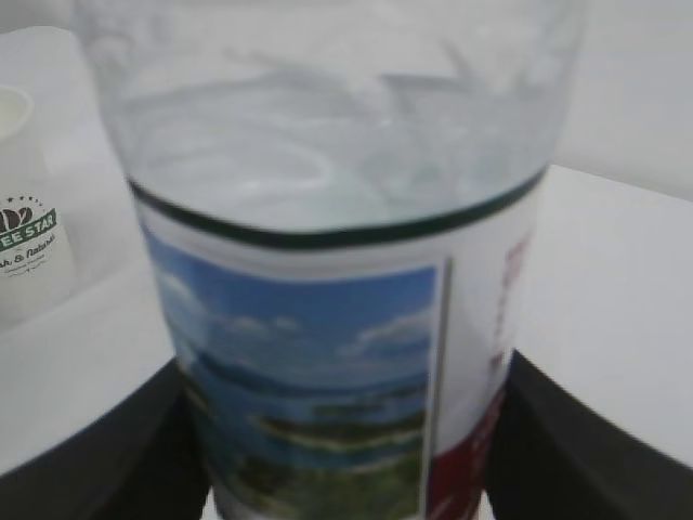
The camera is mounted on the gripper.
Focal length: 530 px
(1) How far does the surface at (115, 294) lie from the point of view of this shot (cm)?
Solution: 34.5
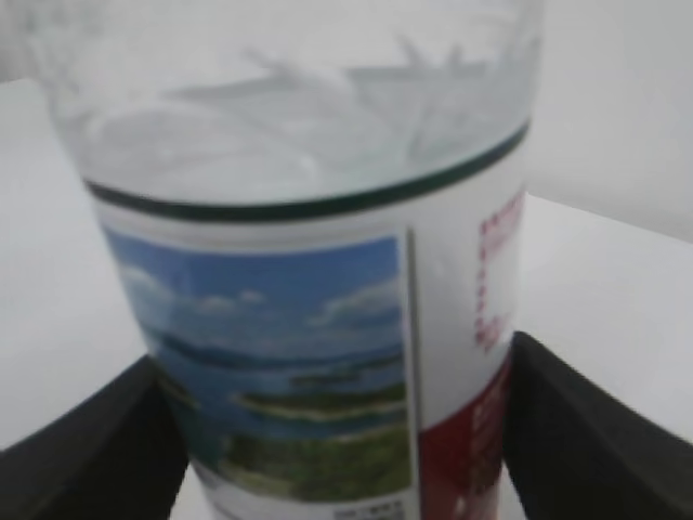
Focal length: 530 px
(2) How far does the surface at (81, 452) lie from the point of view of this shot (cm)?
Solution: 7.1
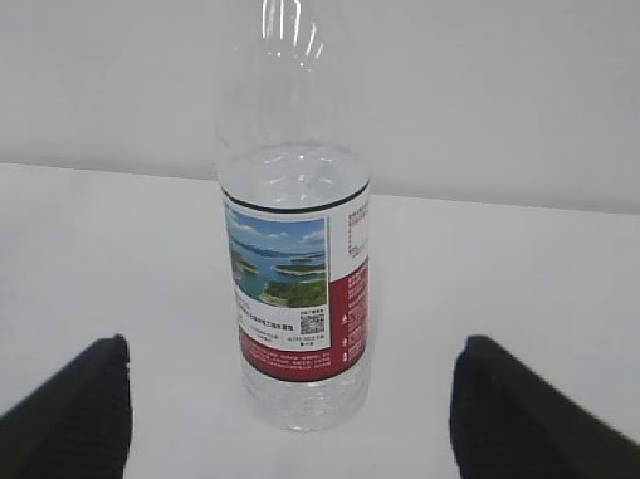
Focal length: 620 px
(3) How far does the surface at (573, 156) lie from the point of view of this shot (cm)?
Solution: 47.7
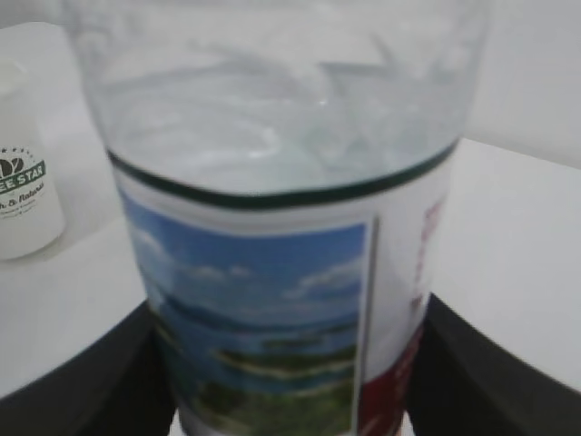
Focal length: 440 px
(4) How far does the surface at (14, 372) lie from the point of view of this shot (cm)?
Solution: 25.8
